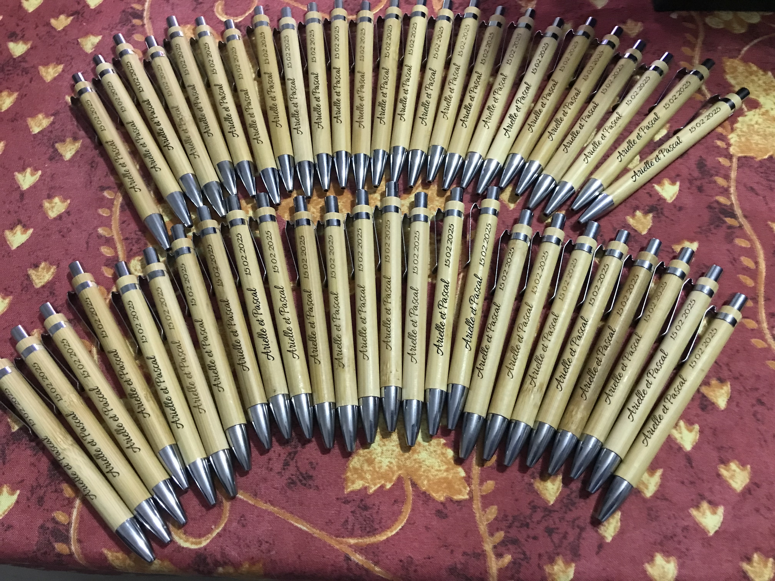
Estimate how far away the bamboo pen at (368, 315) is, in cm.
33.0
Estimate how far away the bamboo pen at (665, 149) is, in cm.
36.3
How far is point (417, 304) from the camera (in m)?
0.324
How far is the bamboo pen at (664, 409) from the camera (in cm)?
31.0
